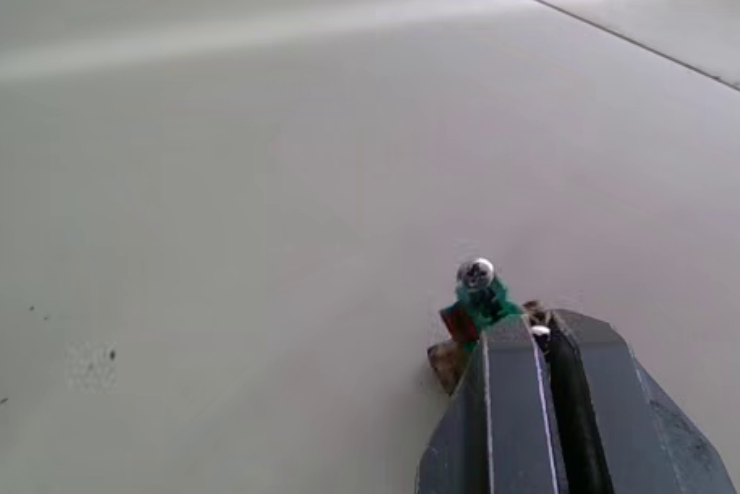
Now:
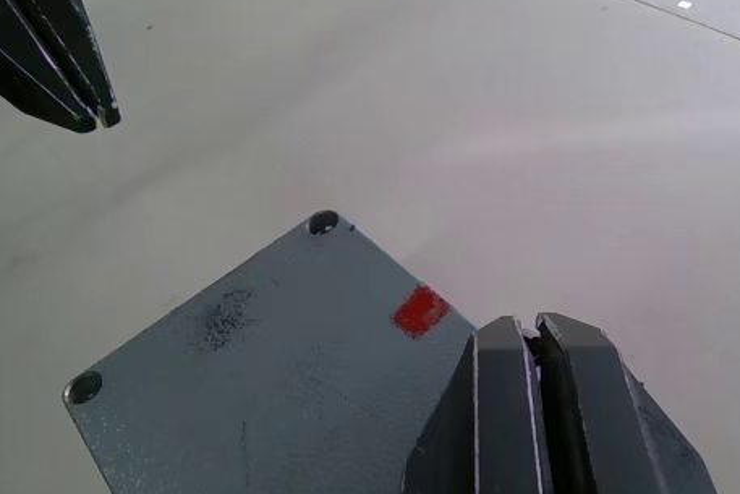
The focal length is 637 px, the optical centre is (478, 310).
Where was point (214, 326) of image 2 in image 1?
moved
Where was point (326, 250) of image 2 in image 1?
moved
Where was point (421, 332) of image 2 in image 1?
moved
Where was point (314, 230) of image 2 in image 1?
moved
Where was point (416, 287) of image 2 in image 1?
moved
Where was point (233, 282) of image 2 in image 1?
moved
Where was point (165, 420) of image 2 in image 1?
out of view
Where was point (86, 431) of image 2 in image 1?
out of view
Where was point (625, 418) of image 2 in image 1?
on the gripper
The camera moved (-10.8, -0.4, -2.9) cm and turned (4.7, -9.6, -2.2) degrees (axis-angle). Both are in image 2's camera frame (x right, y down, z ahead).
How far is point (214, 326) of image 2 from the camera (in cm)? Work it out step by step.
In image 1: it moved, so can't triangulate
Depth by eye ≈ 13.3 cm
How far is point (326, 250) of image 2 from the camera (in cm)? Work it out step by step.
In image 1: it moved, so can't triangulate
Depth by eye ≈ 14.1 cm
